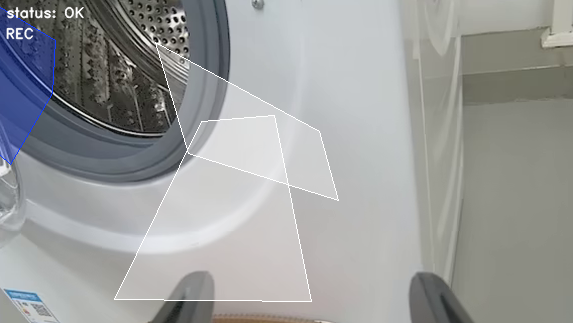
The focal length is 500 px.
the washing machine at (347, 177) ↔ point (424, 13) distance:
5.5 inches
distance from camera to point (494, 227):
29.8 inches
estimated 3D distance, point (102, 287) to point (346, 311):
12.3 inches
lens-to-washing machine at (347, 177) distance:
15.6 inches
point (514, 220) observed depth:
29.9 inches
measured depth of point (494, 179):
34.1 inches
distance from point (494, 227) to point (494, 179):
5.3 inches
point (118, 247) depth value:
21.7 inches
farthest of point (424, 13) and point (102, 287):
point (102, 287)
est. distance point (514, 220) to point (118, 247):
23.1 inches
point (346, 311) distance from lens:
19.0 inches
